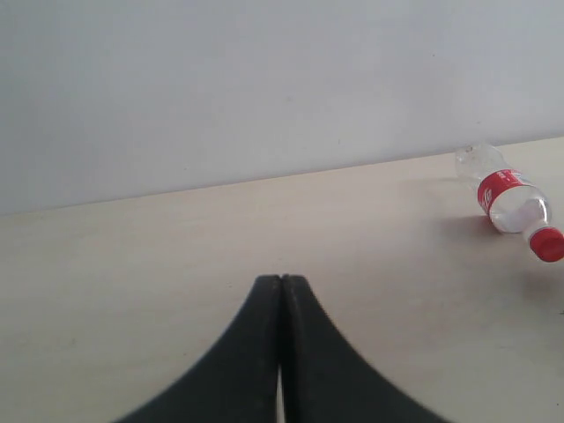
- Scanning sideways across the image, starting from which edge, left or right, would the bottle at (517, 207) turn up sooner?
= right
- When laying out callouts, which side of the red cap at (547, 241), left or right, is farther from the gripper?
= right
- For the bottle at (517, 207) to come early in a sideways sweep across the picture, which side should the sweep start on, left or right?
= right
